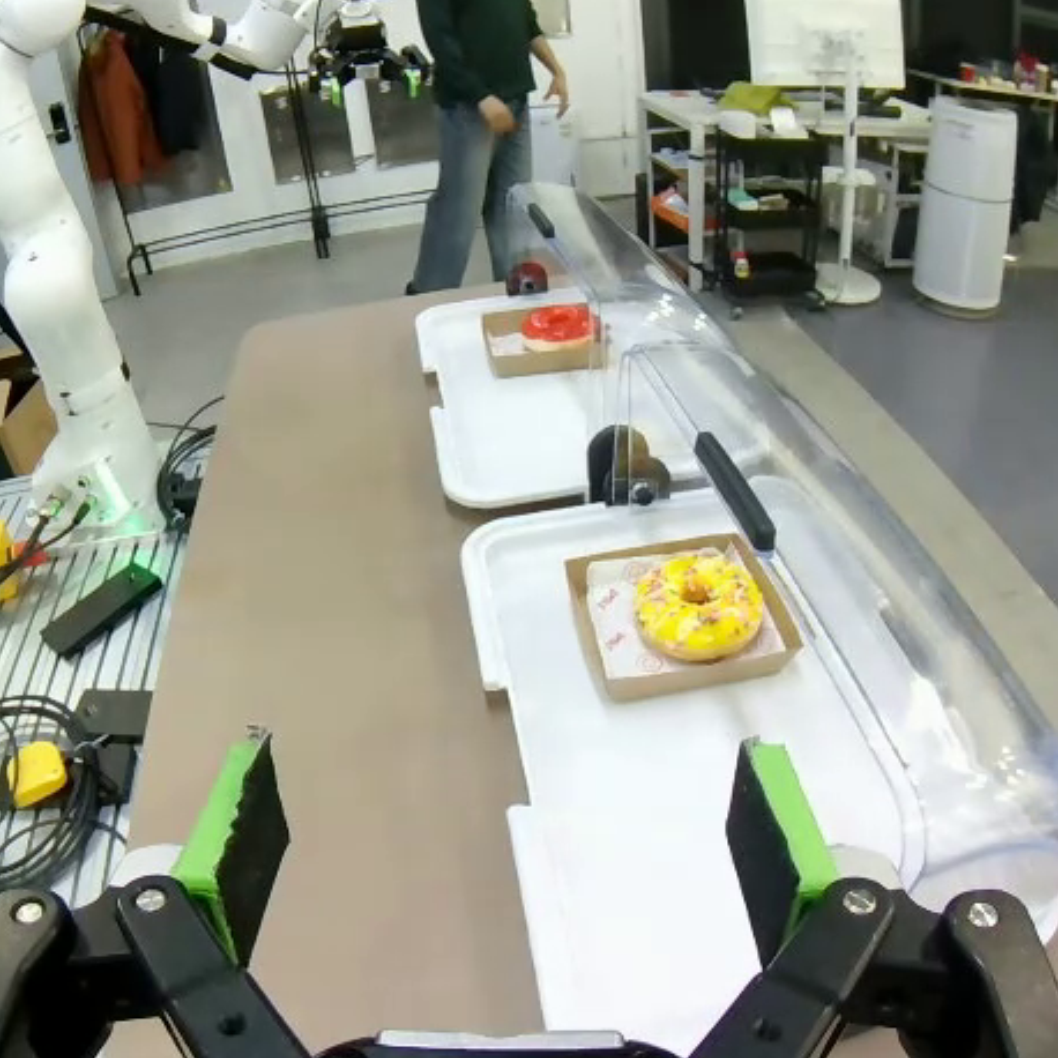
- If the photo were flipped vertically, which side would the yellow donut be on, left or right?
- right
- If this photo were rotated 180 degrees, would the yellow donut end up left of centre?
- yes
